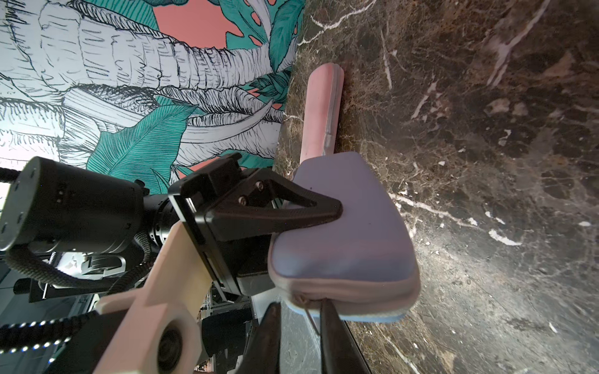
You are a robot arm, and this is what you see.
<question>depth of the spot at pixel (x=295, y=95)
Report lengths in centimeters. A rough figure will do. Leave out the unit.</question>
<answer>54</answer>
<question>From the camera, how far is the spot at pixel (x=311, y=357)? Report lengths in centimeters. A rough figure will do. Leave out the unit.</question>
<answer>44</answer>
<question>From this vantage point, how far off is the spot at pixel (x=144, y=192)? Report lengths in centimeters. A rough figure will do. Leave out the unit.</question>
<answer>19</answer>
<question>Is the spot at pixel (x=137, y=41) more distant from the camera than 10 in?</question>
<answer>Yes.</answer>
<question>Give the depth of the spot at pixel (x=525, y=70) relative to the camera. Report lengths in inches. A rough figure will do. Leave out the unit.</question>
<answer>6</answer>
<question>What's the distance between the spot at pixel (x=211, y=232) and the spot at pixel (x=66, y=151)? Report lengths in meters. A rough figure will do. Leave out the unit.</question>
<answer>0.66</answer>
